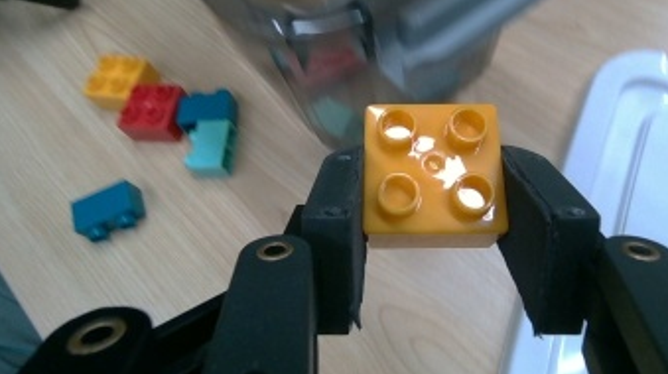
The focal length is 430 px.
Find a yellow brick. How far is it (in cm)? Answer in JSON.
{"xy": [123, 71], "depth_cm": 27.2}
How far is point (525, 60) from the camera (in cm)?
28.1
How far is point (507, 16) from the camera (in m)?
0.15
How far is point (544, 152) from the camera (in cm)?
25.0
